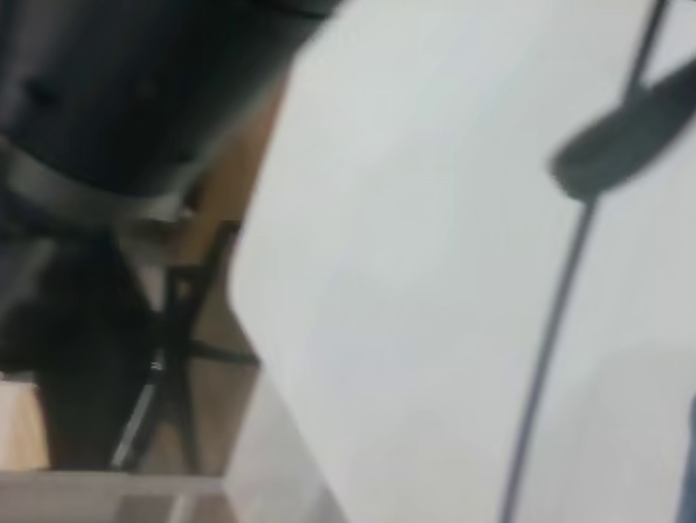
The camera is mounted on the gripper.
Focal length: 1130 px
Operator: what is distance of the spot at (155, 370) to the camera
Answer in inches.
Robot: It's roughly 114.4 in from the lens.
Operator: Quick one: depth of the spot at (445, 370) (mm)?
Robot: About 615 mm.
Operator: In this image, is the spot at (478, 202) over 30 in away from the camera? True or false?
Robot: False.
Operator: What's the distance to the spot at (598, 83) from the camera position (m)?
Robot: Close to 0.527 m.
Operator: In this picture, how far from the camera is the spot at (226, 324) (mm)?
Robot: 3122 mm from the camera.
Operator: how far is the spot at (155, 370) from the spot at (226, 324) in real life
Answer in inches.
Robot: approx 11.2 in
